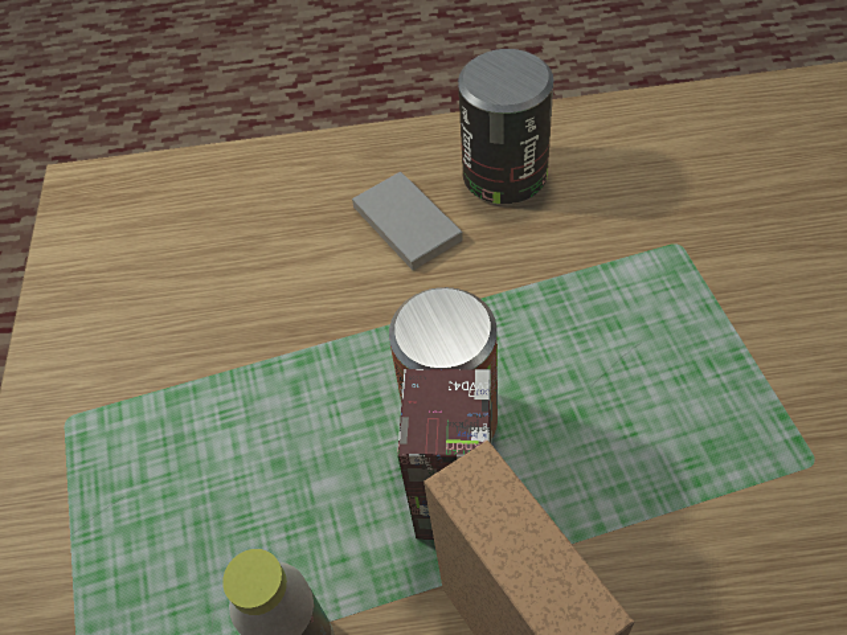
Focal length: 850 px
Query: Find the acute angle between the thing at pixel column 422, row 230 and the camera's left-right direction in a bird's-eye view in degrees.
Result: 54
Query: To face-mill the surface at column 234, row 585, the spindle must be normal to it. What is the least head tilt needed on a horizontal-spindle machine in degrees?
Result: 90
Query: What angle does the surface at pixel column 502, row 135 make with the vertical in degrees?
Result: 0
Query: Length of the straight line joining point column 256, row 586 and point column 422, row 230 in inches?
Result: 14.0
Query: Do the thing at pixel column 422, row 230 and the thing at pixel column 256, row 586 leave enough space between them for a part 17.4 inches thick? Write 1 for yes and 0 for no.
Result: 0
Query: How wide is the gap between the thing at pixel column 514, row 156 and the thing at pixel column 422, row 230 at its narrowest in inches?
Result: 1.4
